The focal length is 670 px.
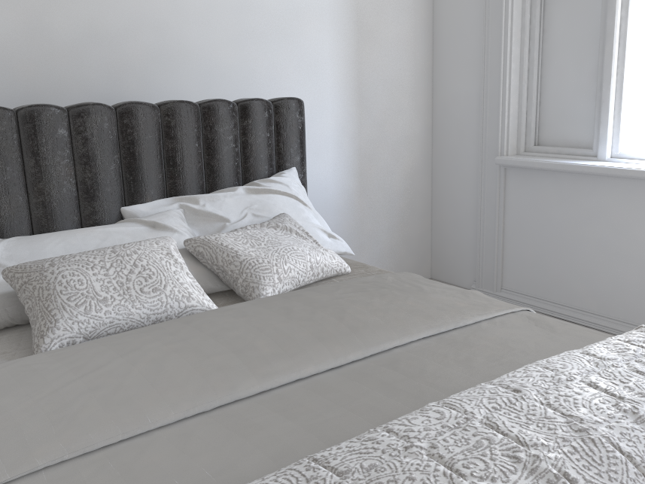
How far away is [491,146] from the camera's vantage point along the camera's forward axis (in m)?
3.70

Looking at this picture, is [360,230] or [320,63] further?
[360,230]

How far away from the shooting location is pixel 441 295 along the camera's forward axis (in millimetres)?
1999

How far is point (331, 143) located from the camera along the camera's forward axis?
144 inches

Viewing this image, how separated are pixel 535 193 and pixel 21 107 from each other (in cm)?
248

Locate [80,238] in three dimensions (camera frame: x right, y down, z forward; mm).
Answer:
(-810, -12, 2259)

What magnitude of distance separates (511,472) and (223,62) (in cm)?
262

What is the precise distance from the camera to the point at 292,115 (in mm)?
2895

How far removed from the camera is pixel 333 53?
3578mm

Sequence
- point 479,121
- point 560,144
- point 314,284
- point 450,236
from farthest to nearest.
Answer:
point 450,236 > point 479,121 > point 560,144 > point 314,284

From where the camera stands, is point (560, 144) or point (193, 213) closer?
point (193, 213)

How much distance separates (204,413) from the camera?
4.59ft

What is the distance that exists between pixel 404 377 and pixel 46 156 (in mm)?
1555

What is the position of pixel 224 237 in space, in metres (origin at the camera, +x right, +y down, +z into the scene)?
(-0.33, -0.01, 2.23)

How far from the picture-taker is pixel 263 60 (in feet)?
11.0

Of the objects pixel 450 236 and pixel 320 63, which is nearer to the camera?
pixel 320 63

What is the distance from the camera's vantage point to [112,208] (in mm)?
2517

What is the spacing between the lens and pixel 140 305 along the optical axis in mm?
1879

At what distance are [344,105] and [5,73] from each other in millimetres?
1689

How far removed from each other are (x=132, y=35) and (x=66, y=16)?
279 millimetres

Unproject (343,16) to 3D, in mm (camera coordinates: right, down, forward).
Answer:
(113, -1206, 3573)

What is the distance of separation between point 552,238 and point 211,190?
71.7 inches

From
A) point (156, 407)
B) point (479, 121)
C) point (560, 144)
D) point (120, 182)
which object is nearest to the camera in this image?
point (156, 407)
